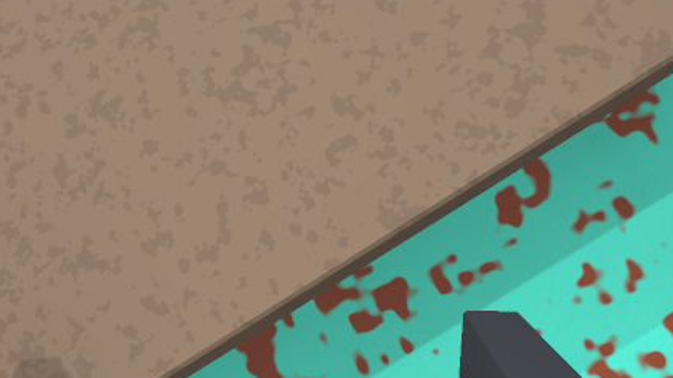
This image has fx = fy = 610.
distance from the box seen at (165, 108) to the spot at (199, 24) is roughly two centimetres
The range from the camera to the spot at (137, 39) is twelve centimetres.
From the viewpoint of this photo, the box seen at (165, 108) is twelve centimetres away.
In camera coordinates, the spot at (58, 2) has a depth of thirteen centimetres.
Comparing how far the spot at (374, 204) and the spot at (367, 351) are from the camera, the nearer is the spot at (374, 204).
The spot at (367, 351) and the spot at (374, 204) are four centimetres apart.
